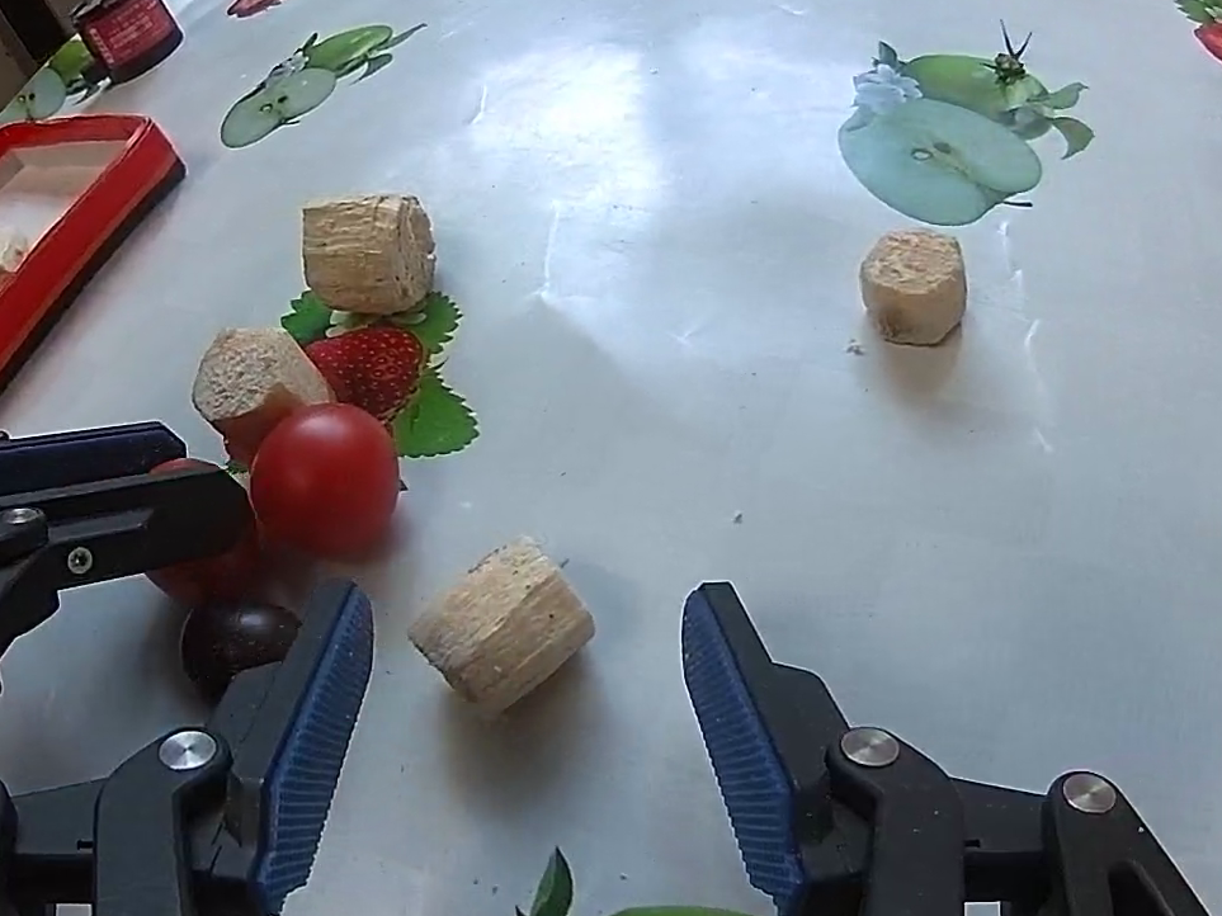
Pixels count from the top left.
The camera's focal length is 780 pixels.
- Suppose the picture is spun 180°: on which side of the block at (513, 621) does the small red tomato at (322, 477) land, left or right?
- Right
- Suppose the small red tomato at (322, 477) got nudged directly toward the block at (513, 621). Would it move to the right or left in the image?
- Right
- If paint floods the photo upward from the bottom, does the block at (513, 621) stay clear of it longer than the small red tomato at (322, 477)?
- No
